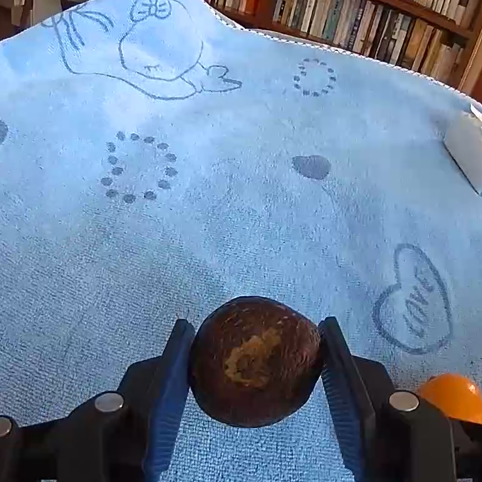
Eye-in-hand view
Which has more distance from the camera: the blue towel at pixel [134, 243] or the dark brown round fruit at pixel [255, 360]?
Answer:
the blue towel
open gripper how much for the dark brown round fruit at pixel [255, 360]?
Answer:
3.8 cm
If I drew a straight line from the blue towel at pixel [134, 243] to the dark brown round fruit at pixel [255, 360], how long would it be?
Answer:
11.2 cm
